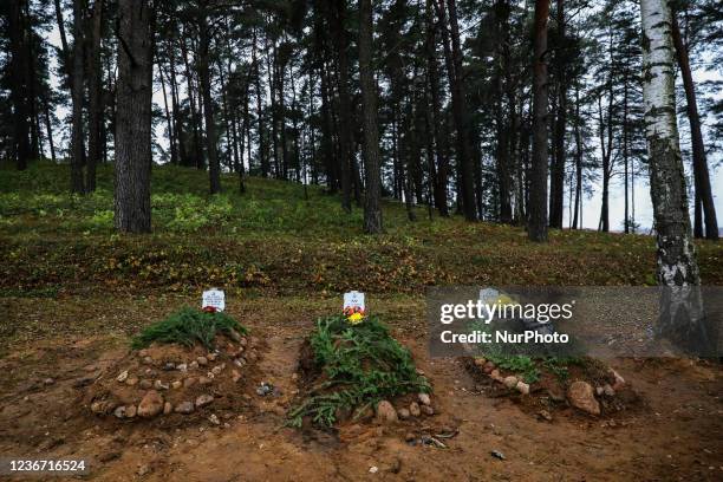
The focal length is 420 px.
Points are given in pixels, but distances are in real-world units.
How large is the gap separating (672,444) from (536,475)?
130cm

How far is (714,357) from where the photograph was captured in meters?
4.96

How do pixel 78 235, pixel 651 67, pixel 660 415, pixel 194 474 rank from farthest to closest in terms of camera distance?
pixel 78 235
pixel 651 67
pixel 660 415
pixel 194 474

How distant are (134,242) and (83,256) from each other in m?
0.97

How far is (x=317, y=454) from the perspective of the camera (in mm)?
3164

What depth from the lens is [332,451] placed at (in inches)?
126

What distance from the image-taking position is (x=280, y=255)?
9500 mm

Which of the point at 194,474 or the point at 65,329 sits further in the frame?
the point at 65,329

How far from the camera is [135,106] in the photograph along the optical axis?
10.0 m

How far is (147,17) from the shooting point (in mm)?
10117

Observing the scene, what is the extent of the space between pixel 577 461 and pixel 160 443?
10.4 feet

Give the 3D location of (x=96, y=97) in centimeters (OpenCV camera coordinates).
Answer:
(-1172, -634, 1852)

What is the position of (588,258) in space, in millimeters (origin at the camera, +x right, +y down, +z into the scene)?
(5968, 450, 11000)

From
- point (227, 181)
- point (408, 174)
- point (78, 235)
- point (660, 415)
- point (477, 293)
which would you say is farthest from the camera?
point (227, 181)

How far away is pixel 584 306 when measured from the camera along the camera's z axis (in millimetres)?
7188

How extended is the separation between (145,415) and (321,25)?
686 inches

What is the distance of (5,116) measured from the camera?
113 ft

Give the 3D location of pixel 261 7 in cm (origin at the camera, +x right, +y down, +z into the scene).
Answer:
(-314, -735, 1320)

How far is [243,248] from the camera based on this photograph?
9.65 metres

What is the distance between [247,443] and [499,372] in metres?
2.64

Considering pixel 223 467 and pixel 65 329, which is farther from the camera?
pixel 65 329

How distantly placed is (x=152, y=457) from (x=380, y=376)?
6.38 feet

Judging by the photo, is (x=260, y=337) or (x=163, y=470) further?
(x=260, y=337)
